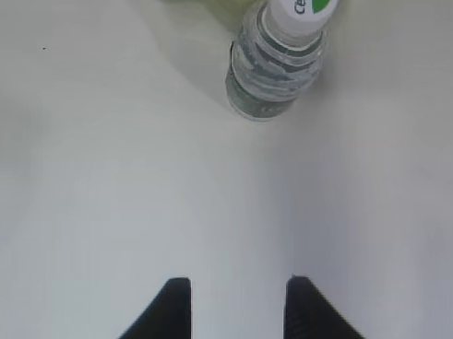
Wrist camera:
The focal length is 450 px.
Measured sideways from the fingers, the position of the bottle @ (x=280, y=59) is 2.6 cm to the right.
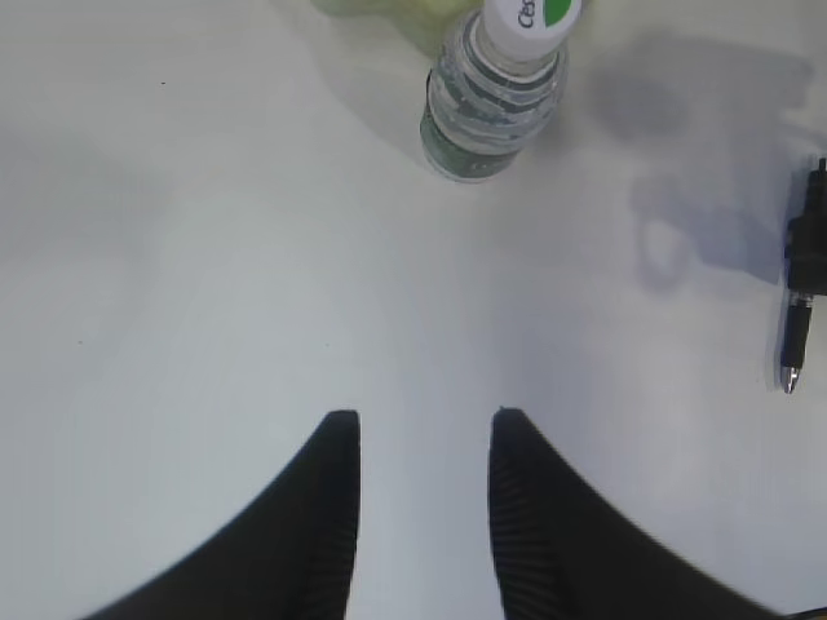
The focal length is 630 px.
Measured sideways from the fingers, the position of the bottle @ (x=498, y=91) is 3.0 cm to the right.
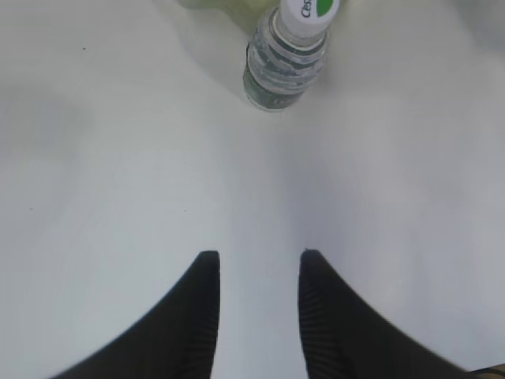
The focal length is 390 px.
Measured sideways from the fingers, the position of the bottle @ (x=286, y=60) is 1.9 cm to the right.
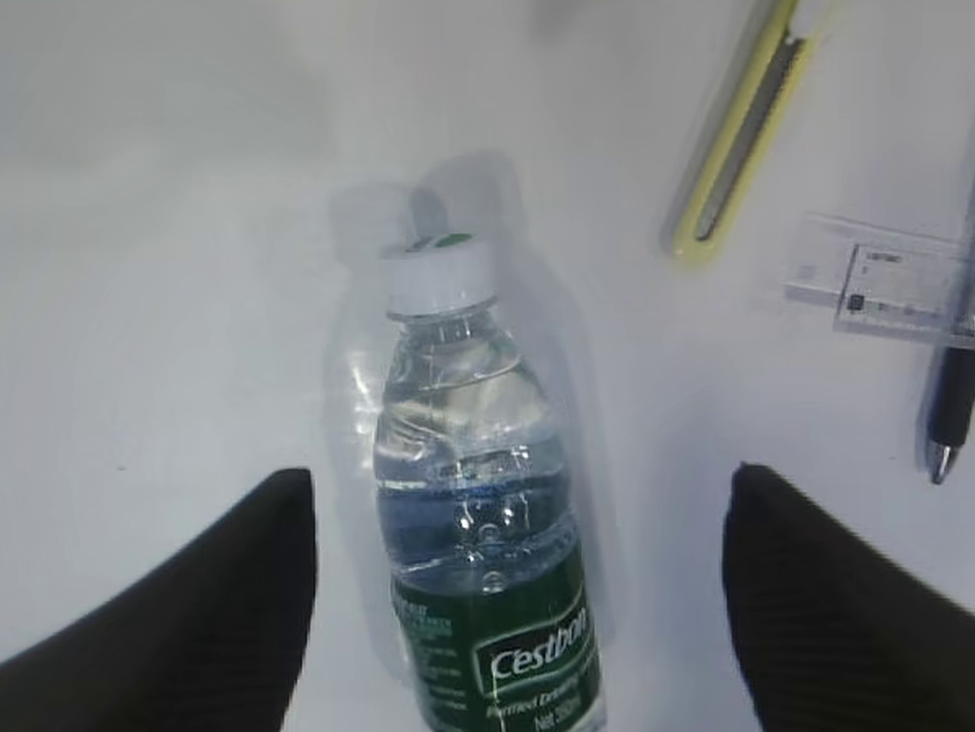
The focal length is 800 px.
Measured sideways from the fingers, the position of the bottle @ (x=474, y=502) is 1.2 cm to the left.
